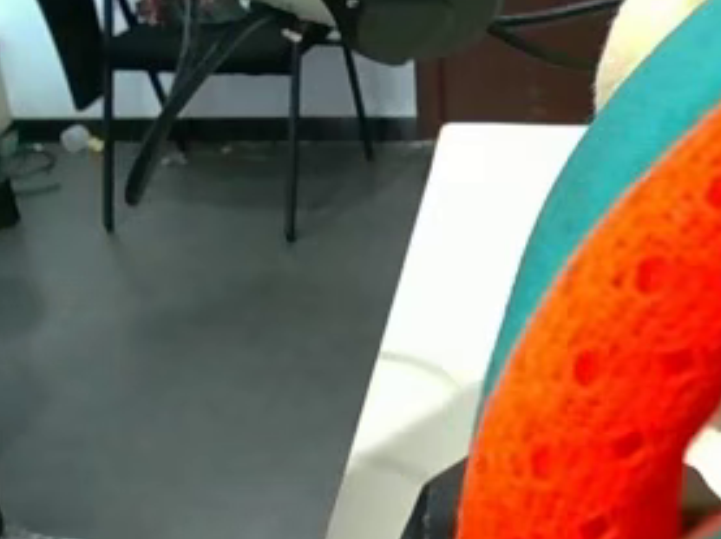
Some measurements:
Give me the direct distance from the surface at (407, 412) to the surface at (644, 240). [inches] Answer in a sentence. The surface at (407, 412) and the surface at (644, 240) are 13.8 in apart.
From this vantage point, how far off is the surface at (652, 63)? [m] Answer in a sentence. The depth of the surface at (652, 63) is 0.061 m.
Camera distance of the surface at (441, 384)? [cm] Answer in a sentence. The surface at (441, 384) has a depth from the camera of 40.8 cm.
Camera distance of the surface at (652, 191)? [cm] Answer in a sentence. The camera is separated from the surface at (652, 191) by 5.1 cm.
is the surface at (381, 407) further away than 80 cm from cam no
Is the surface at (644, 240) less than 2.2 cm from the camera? no
